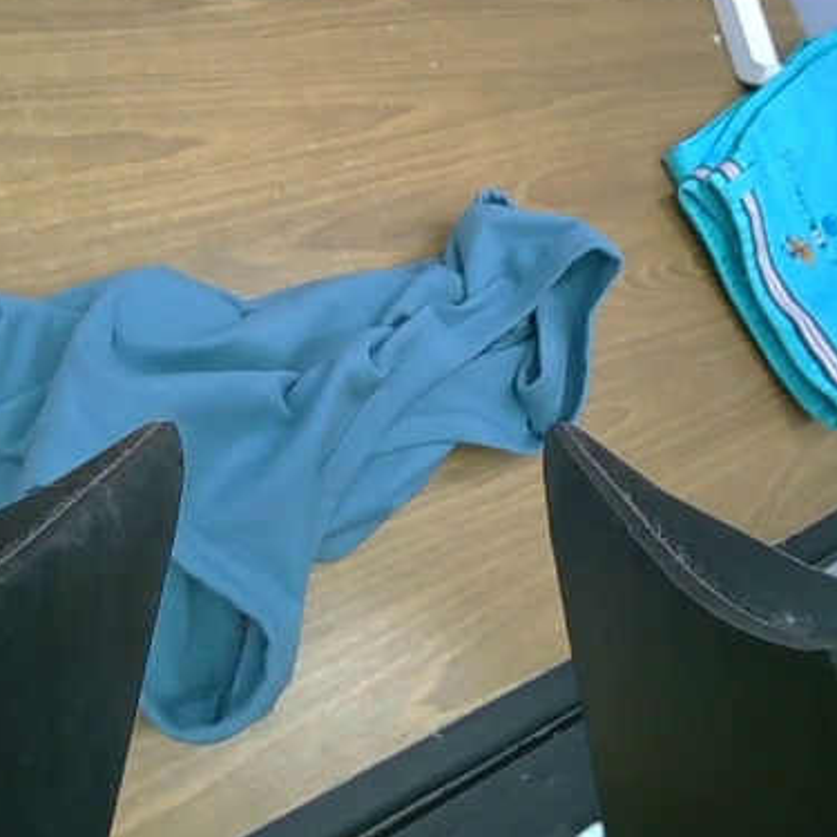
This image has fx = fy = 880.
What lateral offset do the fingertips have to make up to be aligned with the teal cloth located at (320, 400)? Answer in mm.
It comes to 27 millimetres to the left.
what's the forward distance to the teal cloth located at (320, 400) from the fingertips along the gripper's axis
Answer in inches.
Looks like 5.4 inches.
